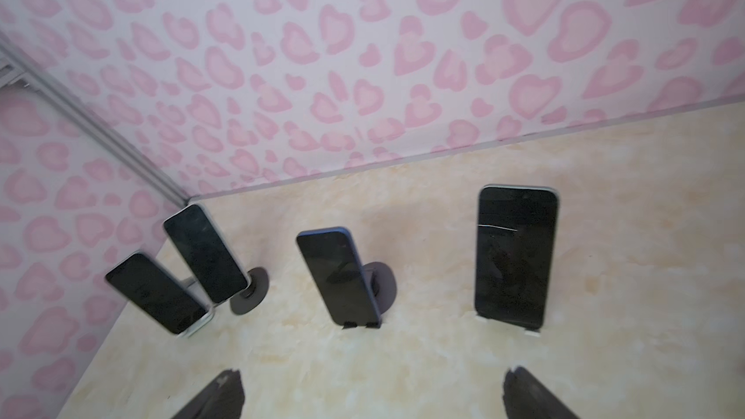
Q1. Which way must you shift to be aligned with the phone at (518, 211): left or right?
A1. Right

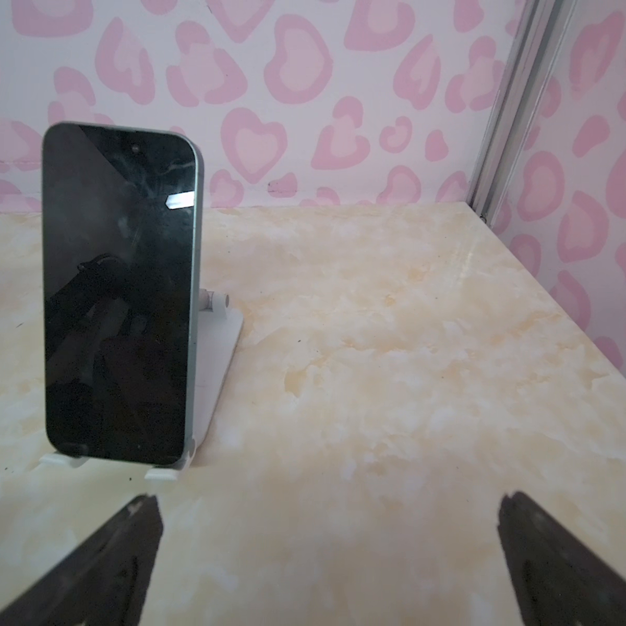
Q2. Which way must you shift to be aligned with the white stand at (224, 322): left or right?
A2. Left

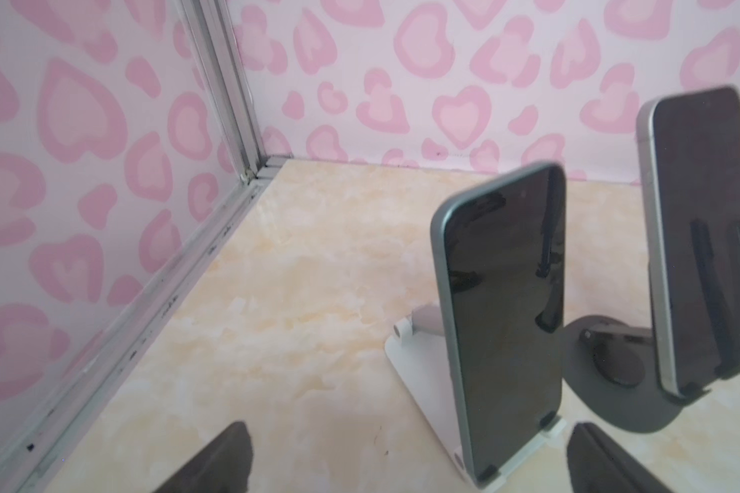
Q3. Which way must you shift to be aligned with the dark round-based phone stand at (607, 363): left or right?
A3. Right

